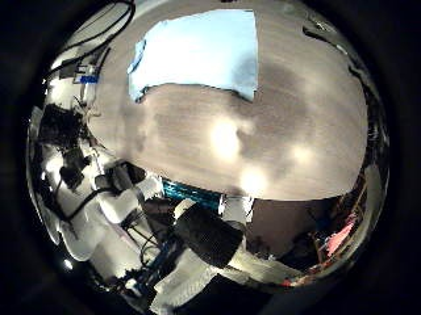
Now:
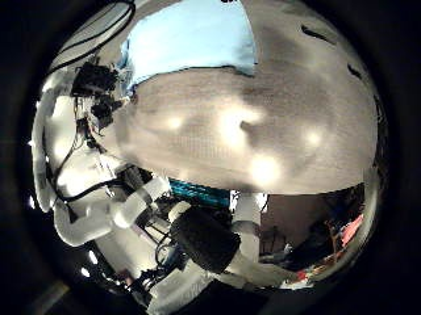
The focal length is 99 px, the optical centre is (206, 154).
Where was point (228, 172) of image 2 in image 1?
[221, 176]
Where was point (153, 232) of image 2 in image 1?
[134, 235]
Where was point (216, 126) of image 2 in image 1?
[215, 136]
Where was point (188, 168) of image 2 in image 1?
[185, 170]
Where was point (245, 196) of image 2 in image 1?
[235, 199]
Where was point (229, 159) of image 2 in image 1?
[223, 165]
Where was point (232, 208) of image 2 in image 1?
[220, 211]
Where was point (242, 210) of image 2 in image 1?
[231, 212]
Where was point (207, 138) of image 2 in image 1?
[205, 145]
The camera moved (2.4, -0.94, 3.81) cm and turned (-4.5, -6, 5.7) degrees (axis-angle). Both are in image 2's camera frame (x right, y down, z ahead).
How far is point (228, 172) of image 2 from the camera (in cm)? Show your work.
Same point in image 1: (221, 176)
Lens distortion: small
With the camera's turn undone = (221, 176) rotated by (4.5, 6, -5.7) degrees = (233, 166)
Disparity in y = 166 - 172 = -6 px, too small to triangulate
Depth by eye ≈ 25.5 cm
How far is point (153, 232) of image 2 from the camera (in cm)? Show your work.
Same point in image 1: (134, 235)
Lens distortion: too large to triangulate
Depth by eye ≈ 313.6 cm
